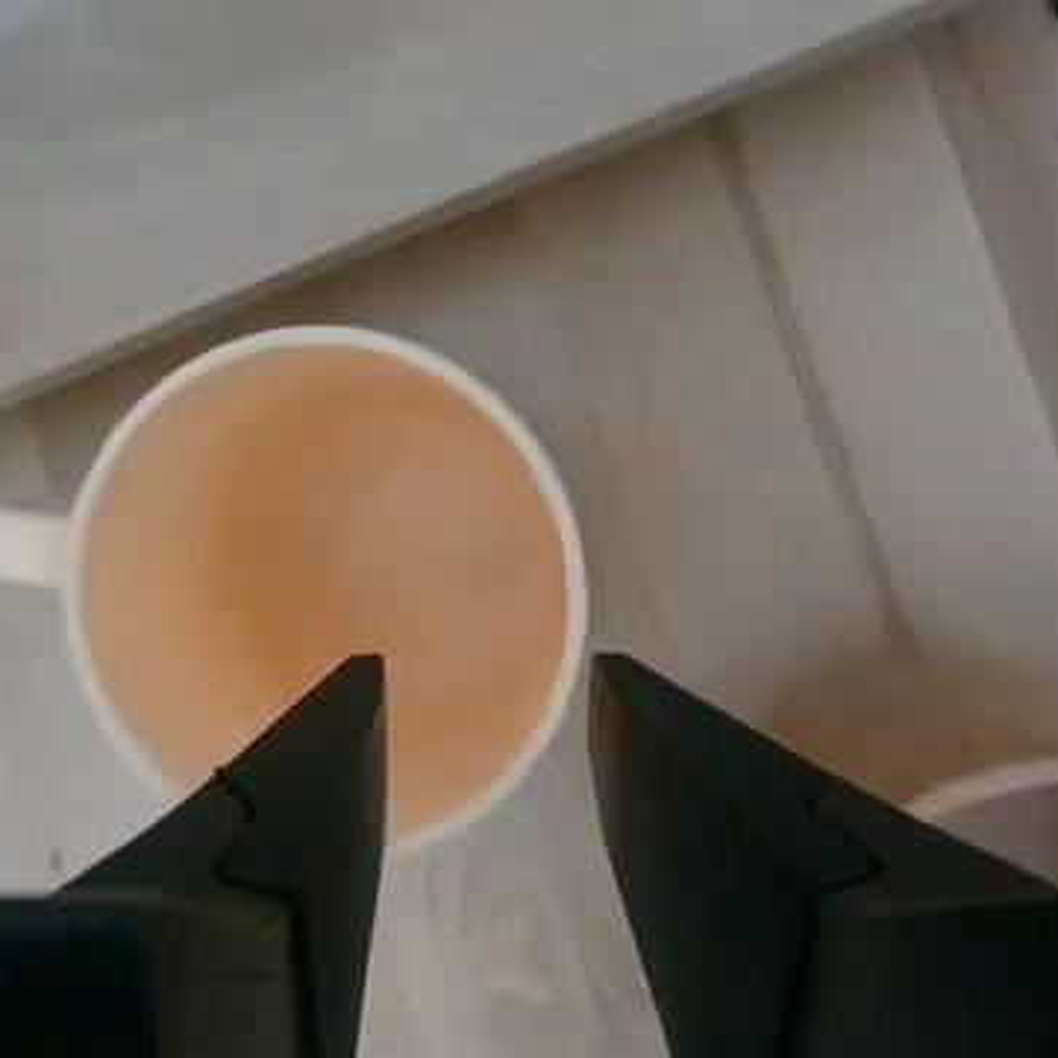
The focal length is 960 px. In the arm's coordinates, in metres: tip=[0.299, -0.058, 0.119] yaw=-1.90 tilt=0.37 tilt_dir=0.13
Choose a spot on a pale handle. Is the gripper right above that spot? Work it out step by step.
Pale handle: at (7, 542)
Spot straight below the gripper: (534, 610)
Offset right in the image ≈ -0.094 m
Offset up in the image ≈ 0.018 m
Image right, in the arm's axes = (cos(yaw), sin(yaw)) = (cos(-1.90), sin(-1.90)) = (-0.323, -0.946)
Image up, in the arm's axes = (-sin(yaw), cos(yaw)) = (0.946, -0.323)
Move = offset right × image right + offset up × image up = -0.094 × (-0.323, -0.946) + 0.018 × (0.946, -0.323) = (0.047, 0.083) m
Goal = tip + move = (0.299, -0.058) + (0.047, 0.083) = (0.346, 0.025) m
Distance to move = √(0.047² + 0.083²) = 0.095 m
Lined up (within 0.02 m)? 0.095 ≥ 0.02, so no
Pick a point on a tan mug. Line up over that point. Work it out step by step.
Tan mug: at (274, 577)
Spot straight below the gripper: (534, 610)
Offset right in the image ≈ -0.055 m
Offset up in the image ≈ 0.009 m
Image right, in the arm's axes = (cos(yaw), sin(yaw)) = (cos(-1.90), sin(-1.90)) = (-0.323, -0.946)
Image up, in the arm's axes = (-sin(yaw), cos(yaw)) = (0.946, -0.323)
Move = offset right × image right + offset up × image up = -0.055 × (-0.323, -0.946) + 0.009 × (0.946, -0.323) = (0.026, 0.049) m
Goal = tip + move = (0.299, -0.058) + (0.026, 0.049) = (0.325, -0.009) m
Distance to move = √(0.026² + 0.049²) = 0.055 m
Lined up before the move (within 0.02 m)? 0.055 ≥ 0.02, so no
